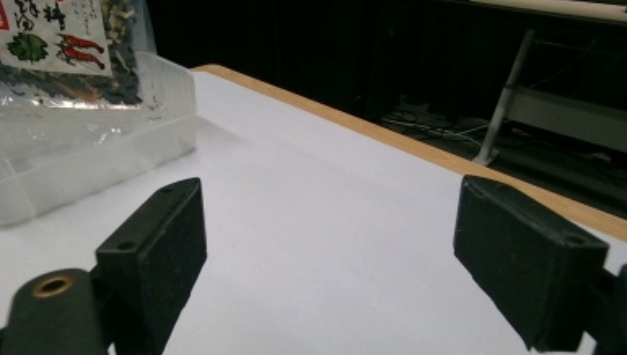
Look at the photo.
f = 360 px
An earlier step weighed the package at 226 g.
> Depth to the bag seen at (46, 33), please. A rough figure will do.
12 in from the camera.
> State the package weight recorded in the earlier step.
The package weighed 226 g.
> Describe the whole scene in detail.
Two black gripper fingers reach in from the left and right over a white surface with a wooden edge. At the upper left, a translucent plastic bin holds a clear package with dark, dried-looking contents and a label showing red peppers and a green leaf. Beyond the table, the background is dark, with a grey metal leg and some cables on the floor.
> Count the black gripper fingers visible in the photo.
There are two black gripper fingers.
> Distance, the bag seen at (46, 33) to pixel (12, 201)? A rough figure will do.
Estimated: 6 in.
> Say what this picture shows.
A gripper's two black fingers are open above a white tabletop, with a packaged item in a translucent bin at the upper left.
